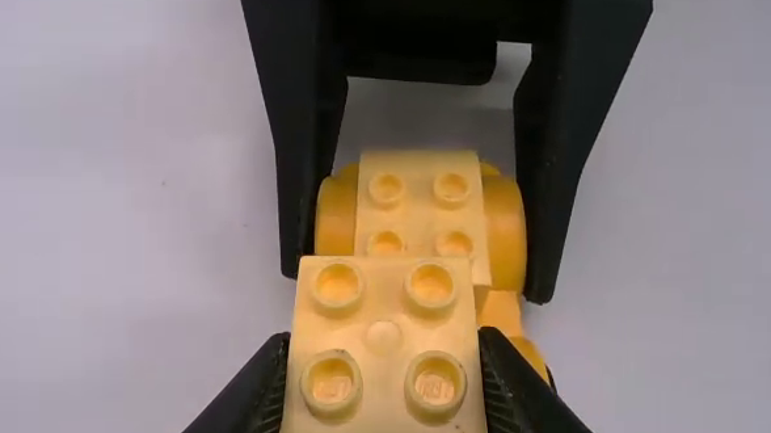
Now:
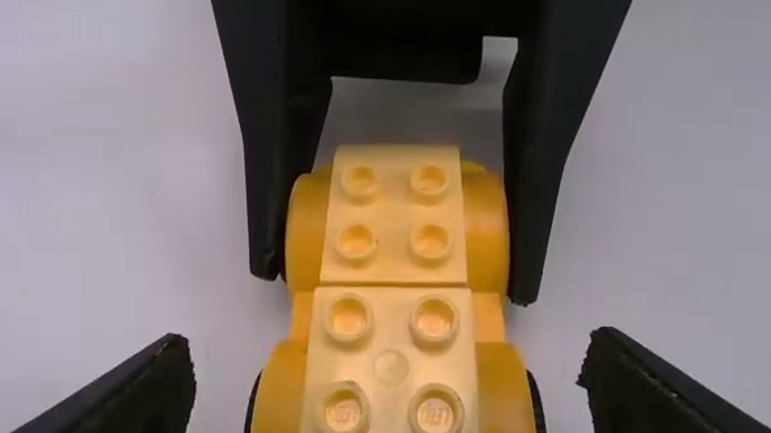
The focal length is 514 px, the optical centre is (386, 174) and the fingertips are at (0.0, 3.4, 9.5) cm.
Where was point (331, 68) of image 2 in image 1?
[348, 70]
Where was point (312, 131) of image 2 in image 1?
[331, 133]
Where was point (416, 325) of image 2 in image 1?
[412, 290]
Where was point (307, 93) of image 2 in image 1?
[330, 98]
